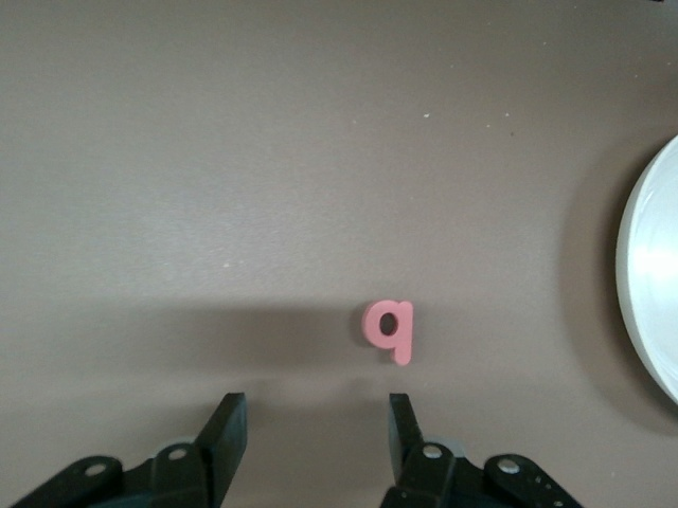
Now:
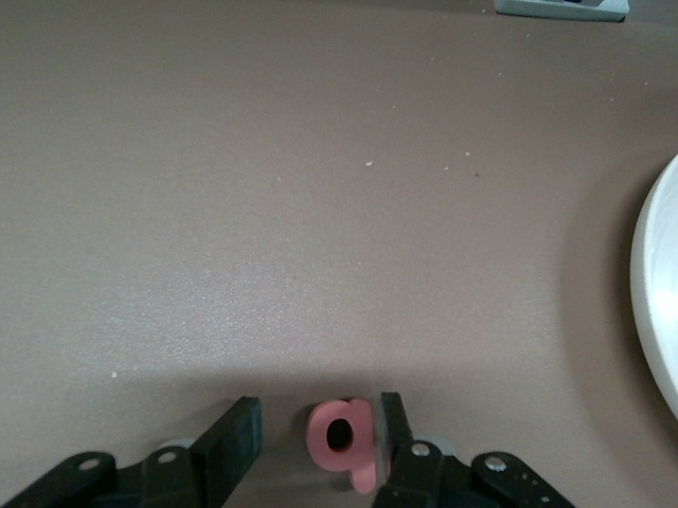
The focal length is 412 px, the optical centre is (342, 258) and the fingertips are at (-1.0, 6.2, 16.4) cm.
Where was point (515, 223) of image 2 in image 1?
[536, 177]
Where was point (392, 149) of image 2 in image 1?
[446, 105]
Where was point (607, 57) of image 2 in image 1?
[641, 35]
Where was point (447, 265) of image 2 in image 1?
[478, 206]
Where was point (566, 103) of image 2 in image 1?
[596, 75]
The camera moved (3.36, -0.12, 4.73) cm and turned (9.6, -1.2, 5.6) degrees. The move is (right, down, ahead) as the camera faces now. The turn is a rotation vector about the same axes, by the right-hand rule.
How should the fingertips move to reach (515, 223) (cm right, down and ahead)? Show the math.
Same point in image 1: (536, 177)
Lens distortion: small
Corrected for the turn = (536, 177) rotated by (-9.6, 1.2, -5.6) degrees = (537, 228)
Parallax in x = 537 - 515 = 22 px
Pixels from centre = 537 - 342 = 195 px
Depth = (focal length * move right - pixels from centre * move ahead) / parallax = (412 * 3.36 - 195 * 4.73) / 22 = (1384.32 - 922.35) / 22 = 461.97 / 22 = 21.0 cm
Right of the camera = (x - centre x) * depth / focal length = (515 - 342) * 21.0 / 412 = 8.8 cm
Down from the camera = (y - centre y) * depth / focal length = (223 - 258) * 21.0 / 412 = -1.8 cm
From the fingertips = (right, down, depth) - fingertips = (8.8, -1.8, 21.0) - (-1.0, 6.2, 16.4) = (9.8, -8.0, 4.6) cm
Would the fingertips close on that exact spot? no
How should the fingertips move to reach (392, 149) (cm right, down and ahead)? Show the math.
Same point in image 1: (446, 105)
Lens distortion: small
Corrected for the turn = (446, 105) rotated by (-9.6, 1.2, -5.6) degrees = (439, 170)
Parallax in x = 439 - 392 = 47 px
Pixels from centre = 439 - 342 = 97 px
Depth = (focal length * move right - pixels from centre * move ahead) / parallax = (412 * 3.36 - 97 * 4.73) / 47 = (1384.32 - 458.81) / 47 = 925.51 / 47 = 19.7 cm
Right of the camera = (x - centre x) * depth / focal length = (392 - 342) * 19.7 / 412 = 2.4 cm
Down from the camera = (y - centre y) * depth / focal length = (149 - 258) * 19.7 / 412 = -5.2 cm
From the fingertips = (right, down, depth) - fingertips = (2.4, -5.2, 19.7) - (-1.0, 6.2, 16.4) = (3.4, -11.4, 3.3) cm
Would the fingertips close on that exact spot? no
